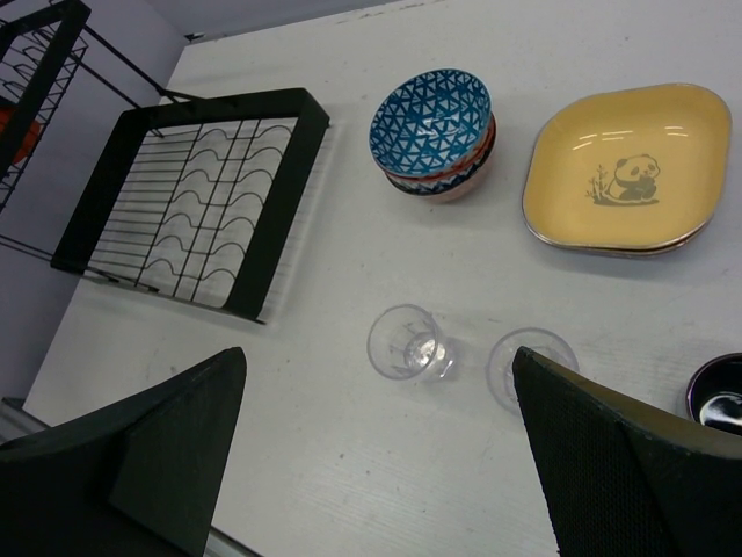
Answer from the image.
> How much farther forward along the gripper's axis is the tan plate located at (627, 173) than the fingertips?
0.240 metres
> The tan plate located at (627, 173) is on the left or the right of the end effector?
Right
